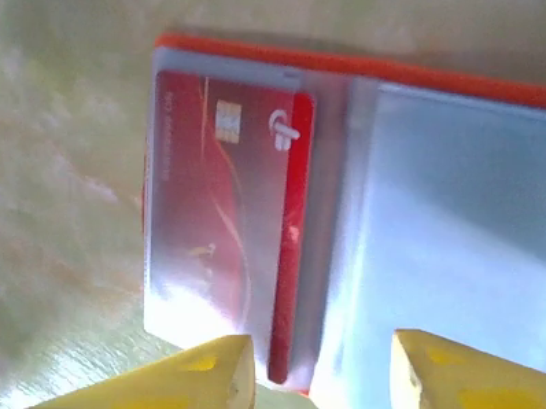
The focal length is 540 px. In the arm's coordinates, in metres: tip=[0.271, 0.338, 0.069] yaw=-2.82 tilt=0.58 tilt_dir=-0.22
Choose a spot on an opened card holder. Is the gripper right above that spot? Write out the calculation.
Opened card holder: at (501, 99)
Where the gripper would land: (409, 271)
Error right in the picture ≈ 0.019 m
Error up in the picture ≈ 0.042 m
Picture right, in the arm's axes = (cos(yaw), sin(yaw)) = (cos(-2.82), sin(-2.82)) = (-0.949, -0.316)
Picture up, in the arm's axes = (-sin(yaw), cos(yaw)) = (0.316, -0.949)
Move = error right · picture right + error up · picture up = 0.019 · (-0.949, -0.316) + 0.042 · (0.316, -0.949) = (-0.005, -0.046) m
New position = tip + move = (0.271, 0.338) + (-0.005, -0.046) = (0.266, 0.292) m
Distance to move = √((-0.005)² + (-0.046)²) = 0.046 m
Lined up (within 0.02 m)? 0.046 ≥ 0.02, so no
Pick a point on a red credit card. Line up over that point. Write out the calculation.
Red credit card: at (227, 217)
Where the gripper would land: (409, 271)
Error right in the picture ≈ -0.055 m
Error up in the picture ≈ 0.008 m
Picture right, in the arm's axes = (cos(yaw), sin(yaw)) = (cos(-2.82), sin(-2.82)) = (-0.949, -0.316)
Picture up, in the arm's axes = (-sin(yaw), cos(yaw)) = (0.316, -0.949)
Move = error right · picture right + error up · picture up = -0.055 · (-0.949, -0.316) + 0.008 · (0.316, -0.949) = (0.055, 0.010) m
New position = tip + move = (0.271, 0.338) + (0.055, 0.010) = (0.326, 0.348) m
Distance to move = √(0.055² + 0.010²) = 0.056 m
Lined up before moving (within 0.02 m)? 0.056 ≥ 0.02, so no
